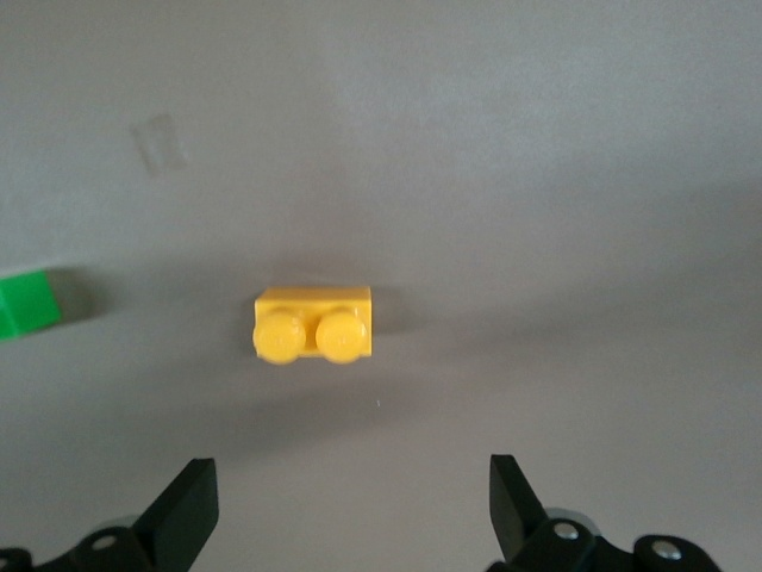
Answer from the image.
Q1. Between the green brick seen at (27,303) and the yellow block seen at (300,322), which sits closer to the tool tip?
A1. The yellow block

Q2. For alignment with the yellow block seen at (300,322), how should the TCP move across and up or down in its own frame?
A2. Left 3.4 cm, up 3.9 cm

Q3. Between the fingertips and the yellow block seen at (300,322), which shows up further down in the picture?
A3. The fingertips

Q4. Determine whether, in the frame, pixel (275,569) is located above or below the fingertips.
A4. Below

